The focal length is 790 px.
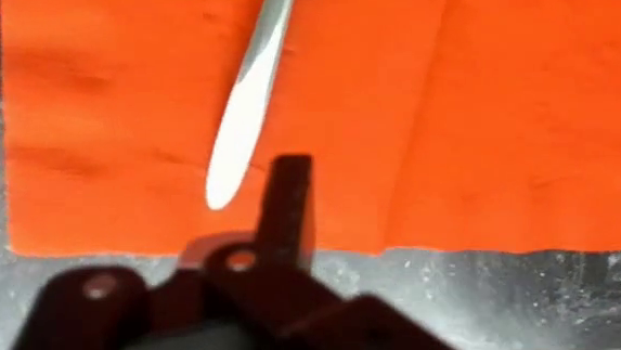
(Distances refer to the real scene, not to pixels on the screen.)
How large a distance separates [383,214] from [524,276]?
0.256ft

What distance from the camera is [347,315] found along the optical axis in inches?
3.83

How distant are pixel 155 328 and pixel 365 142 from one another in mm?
164

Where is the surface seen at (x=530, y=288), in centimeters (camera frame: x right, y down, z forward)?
(9.3, 4.8, 33.3)

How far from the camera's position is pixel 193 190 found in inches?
10.66

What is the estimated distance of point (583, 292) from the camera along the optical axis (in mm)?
341

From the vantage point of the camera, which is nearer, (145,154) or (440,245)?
(145,154)

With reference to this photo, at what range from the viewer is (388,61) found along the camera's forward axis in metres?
0.252

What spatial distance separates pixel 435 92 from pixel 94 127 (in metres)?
0.109

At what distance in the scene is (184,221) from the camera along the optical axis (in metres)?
0.277

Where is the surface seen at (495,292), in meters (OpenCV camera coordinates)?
(0.077, 0.049, 0.331)

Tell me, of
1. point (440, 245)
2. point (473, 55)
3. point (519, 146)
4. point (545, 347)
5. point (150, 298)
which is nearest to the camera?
point (150, 298)

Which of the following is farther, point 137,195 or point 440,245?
point 440,245

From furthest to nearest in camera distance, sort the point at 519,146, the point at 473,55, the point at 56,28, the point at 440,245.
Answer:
the point at 440,245, the point at 519,146, the point at 473,55, the point at 56,28

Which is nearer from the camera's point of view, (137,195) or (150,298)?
(150,298)

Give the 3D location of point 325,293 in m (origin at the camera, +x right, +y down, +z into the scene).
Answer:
(0.002, 0.016, 0.109)

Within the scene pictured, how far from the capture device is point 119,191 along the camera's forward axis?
265 millimetres

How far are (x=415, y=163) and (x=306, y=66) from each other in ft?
0.189

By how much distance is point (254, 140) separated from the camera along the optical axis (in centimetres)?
26.0

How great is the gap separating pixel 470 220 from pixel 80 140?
14.3cm

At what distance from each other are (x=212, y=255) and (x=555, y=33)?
0.178 metres

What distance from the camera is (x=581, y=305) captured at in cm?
34.6

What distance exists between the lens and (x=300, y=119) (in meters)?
0.260
